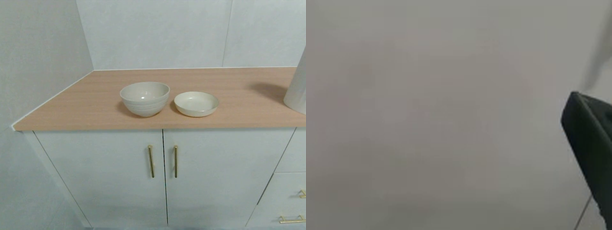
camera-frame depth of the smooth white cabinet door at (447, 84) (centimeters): 49.6
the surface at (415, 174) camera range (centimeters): 58.5
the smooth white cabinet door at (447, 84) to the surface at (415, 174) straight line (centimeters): 14.5
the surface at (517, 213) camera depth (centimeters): 66.7
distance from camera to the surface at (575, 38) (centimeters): 48.5
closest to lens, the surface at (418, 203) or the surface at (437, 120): surface at (437, 120)
